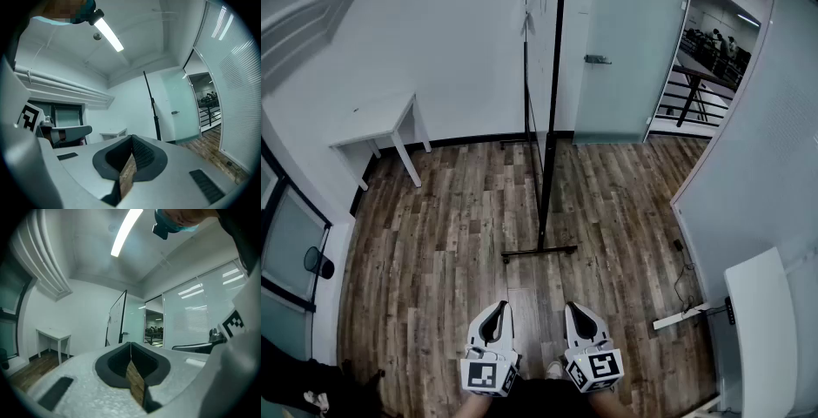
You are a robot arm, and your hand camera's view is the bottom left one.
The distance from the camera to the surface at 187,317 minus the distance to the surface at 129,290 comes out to -1.5 m.
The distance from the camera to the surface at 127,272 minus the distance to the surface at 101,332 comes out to 0.8 m.
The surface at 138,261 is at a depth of 2.1 m.
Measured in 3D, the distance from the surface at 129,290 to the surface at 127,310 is 1.0 m.
